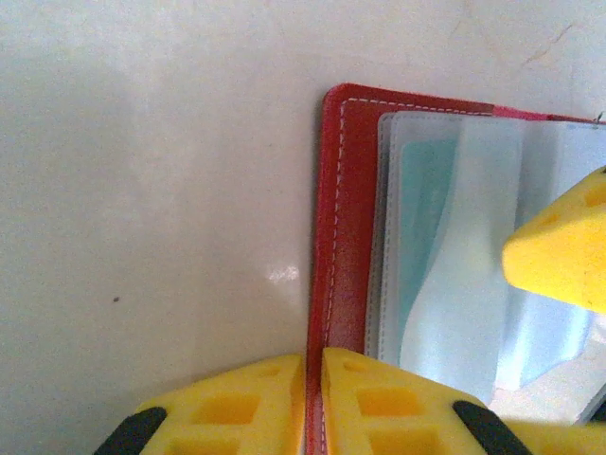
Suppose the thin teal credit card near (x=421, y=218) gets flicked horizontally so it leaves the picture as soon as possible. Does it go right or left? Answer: Right
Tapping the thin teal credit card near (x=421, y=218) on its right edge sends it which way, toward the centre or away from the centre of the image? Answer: Toward the centre
